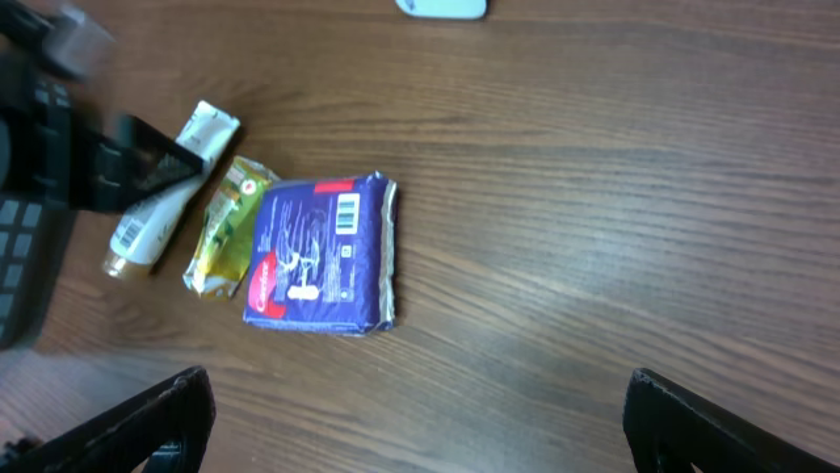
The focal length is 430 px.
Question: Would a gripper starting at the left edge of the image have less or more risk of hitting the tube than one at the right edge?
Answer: More.

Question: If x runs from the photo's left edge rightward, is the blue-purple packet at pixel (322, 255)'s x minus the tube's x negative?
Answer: No.

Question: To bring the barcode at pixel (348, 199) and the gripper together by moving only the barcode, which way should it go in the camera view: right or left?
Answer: Right.

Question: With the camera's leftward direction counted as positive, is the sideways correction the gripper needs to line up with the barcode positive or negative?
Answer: Positive.

